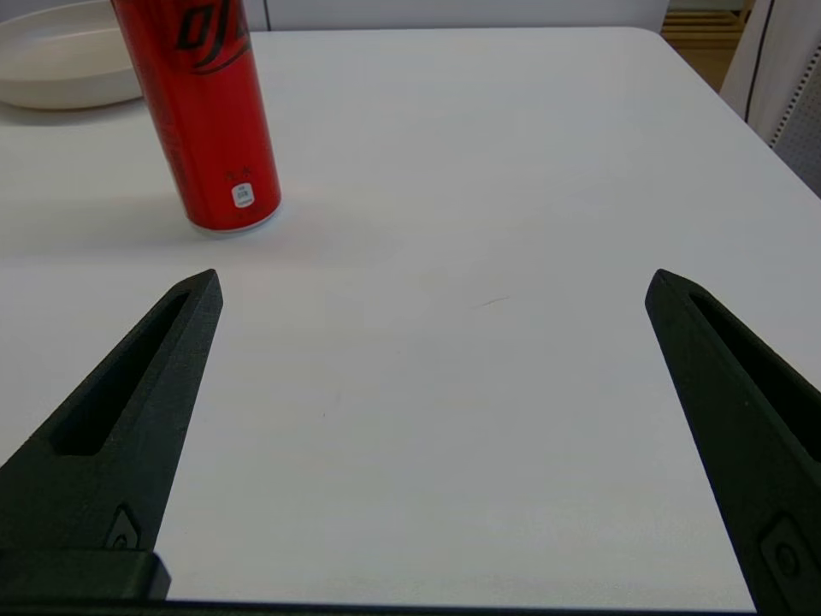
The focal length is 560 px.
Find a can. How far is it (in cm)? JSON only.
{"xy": [187, 35], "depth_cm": 25.7}
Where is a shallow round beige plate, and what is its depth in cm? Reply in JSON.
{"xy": [47, 61], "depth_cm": 54.2}
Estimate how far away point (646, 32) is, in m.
0.566
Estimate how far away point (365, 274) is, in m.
0.317
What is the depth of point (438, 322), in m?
0.290
